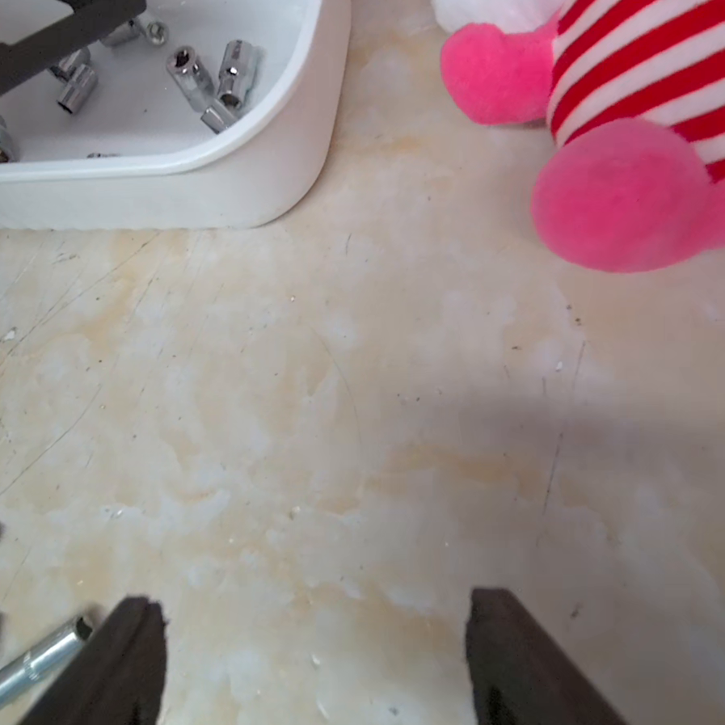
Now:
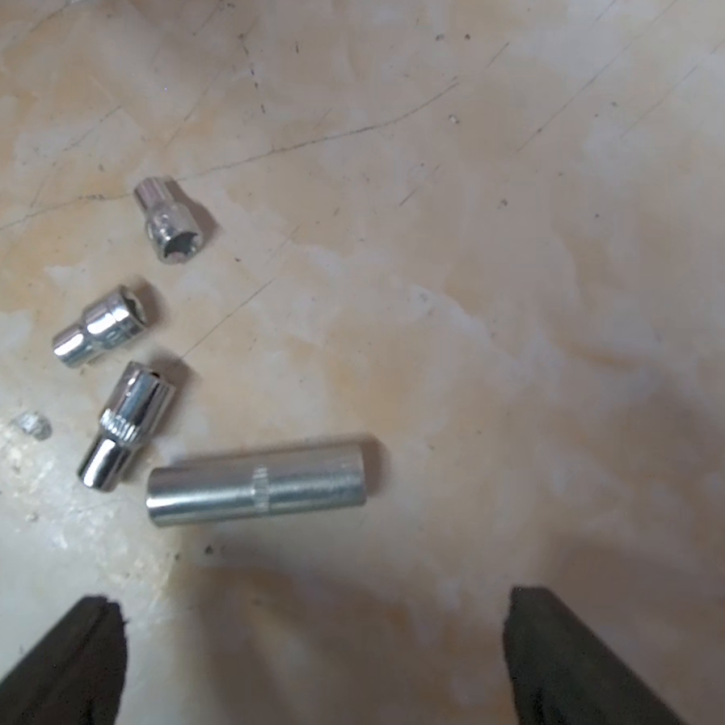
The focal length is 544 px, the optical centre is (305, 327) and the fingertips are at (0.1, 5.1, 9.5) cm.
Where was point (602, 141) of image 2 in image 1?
[173, 378]
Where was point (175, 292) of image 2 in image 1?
out of view
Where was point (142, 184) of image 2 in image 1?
out of view
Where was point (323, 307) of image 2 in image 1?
[60, 542]
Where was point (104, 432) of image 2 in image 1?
out of view
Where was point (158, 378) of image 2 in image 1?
out of view
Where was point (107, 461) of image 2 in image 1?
out of view
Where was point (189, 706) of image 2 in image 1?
out of view
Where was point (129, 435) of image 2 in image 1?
out of view
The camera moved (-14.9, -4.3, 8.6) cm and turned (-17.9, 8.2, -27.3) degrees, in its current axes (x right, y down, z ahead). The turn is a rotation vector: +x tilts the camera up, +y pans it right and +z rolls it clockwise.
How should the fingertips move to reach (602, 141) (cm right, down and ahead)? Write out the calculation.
In image 1: (173, 378)
Lens distortion: small
Without the rotation = (173, 378) rotated by (17.9, -8.2, 27.3) degrees = (115, 118)
Disparity in x = 115 − 602 = -487 px
Pixels from centre = 115 − 305 = -190 px
Depth = (focal length × move right − pixels from centre × move ahead) / disparity = (544 × (-14.9) − (-190) × 8.6) / (-487) = (-8105.6 − (-1634)) / (-487) = -6471.6 / (-487) = 13.3 cm
Right of the camera ≈ 7.3 cm
Down from the camera ≈ -4.2 cm
Offset = (right, down, depth) − fingertips = (7.3, -4.2, 13.3) − (0.1, 5.1, 9.5) = (7.2, -9.3, 3.8) cm
If I closed now, would that point be between the fingertips? no
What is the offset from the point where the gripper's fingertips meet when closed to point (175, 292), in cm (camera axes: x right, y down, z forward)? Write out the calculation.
In image 1: out of view, so can't triangulate
Estimated depth ≈ 13.1 cm
Right of the camera = (x − centre x) × depth / focal length = (175 − 305) × 13.1 / 544 = -3.1 cm
Down from the camera = (y − centre y) × depth / focal length = (292 − 327) × 13.1 / 544 = -0.8 cm
Offset = (right, down, depth) − fingertips = (-3.1, -0.8, 13.1) − (0.1, 5.1, 9.5) = (-3.2, -5.9, 3.6) cm
If I closed now, would that point be between the fingertips? no
